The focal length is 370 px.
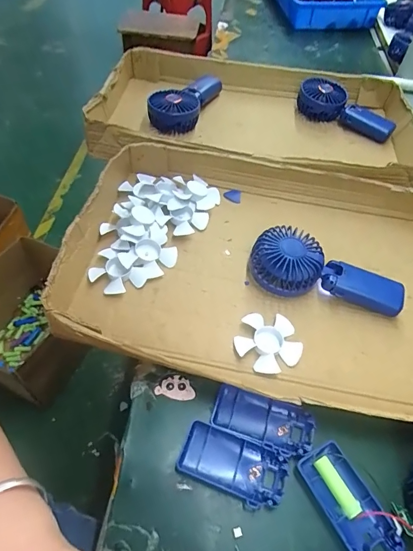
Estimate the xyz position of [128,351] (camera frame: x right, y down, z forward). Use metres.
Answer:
(-0.076, 0.074, 0.355)

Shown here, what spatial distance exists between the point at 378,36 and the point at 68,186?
52.03 inches

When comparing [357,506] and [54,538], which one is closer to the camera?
[54,538]

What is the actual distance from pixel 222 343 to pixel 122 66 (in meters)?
0.57

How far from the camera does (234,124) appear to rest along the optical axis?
0.68 metres

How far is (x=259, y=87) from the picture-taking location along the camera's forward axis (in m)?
0.73

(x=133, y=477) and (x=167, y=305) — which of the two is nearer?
(x=133, y=477)

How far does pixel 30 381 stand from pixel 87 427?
0.21 m

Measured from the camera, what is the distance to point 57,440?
100.2 cm

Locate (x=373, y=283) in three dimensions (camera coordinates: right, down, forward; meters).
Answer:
(0.198, 0.009, 0.434)

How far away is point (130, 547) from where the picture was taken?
0.29 m

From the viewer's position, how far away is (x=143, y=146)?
1.675 feet

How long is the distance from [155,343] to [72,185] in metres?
1.47

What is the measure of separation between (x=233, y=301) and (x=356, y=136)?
0.44 m

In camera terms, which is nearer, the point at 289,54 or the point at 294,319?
the point at 294,319

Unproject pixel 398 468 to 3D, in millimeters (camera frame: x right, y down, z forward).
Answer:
(186, 187, 357)

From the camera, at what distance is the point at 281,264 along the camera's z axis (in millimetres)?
424

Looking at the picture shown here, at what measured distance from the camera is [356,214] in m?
0.53

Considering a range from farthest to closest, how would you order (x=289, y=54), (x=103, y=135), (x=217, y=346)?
(x=289, y=54)
(x=103, y=135)
(x=217, y=346)

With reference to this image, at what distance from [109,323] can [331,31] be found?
39.01 inches

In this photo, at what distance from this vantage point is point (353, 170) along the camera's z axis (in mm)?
528

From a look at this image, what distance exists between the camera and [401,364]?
1.324 feet

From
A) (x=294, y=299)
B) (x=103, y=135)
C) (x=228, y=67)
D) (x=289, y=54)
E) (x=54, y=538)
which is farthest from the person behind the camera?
(x=289, y=54)
